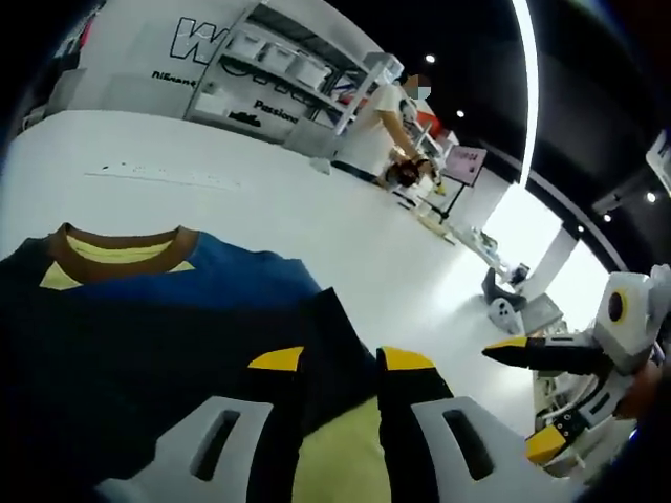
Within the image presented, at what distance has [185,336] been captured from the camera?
0.098 meters

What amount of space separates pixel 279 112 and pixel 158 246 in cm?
273.4

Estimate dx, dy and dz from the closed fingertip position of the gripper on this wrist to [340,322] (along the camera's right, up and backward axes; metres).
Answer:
(0.002, -0.003, -0.036)

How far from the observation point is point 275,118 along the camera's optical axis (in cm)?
224.8

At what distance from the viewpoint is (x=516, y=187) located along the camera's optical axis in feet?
13.828

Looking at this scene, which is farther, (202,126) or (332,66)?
(332,66)

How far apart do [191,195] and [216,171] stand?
12.5 cm

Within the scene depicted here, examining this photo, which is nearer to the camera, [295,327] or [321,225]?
[295,327]

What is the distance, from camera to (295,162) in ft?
2.324

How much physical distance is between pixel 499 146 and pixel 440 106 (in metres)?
1.566

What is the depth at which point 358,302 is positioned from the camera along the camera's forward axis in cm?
22.9

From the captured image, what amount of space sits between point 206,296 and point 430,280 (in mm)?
388

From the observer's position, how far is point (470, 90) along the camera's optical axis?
2.535 metres

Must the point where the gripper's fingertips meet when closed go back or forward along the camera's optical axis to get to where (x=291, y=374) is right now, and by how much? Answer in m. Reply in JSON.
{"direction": "back", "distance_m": 0.039}

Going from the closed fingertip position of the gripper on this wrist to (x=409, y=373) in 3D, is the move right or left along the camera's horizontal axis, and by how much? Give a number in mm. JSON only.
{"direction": "right", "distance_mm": 30}

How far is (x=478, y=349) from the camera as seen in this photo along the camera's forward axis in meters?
0.270

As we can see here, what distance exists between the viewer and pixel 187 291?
122 millimetres

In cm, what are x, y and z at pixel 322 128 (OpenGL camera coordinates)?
(-18.0, 120.8, -195.0)

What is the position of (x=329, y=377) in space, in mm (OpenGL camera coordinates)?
(-7, -83, -129)

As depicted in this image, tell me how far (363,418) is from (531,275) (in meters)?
5.606

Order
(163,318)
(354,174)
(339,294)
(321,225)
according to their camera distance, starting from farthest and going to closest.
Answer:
1. (354,174)
2. (321,225)
3. (339,294)
4. (163,318)

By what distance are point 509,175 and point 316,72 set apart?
5.348m

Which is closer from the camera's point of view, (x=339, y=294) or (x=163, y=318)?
(x=163, y=318)

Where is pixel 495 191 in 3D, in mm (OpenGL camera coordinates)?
(4021, 1556, -4611)

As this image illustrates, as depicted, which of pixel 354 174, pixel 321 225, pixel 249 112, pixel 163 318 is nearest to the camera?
pixel 163 318

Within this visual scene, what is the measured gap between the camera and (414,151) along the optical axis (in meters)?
1.025

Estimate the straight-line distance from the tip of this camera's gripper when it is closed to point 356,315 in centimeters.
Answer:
8.8
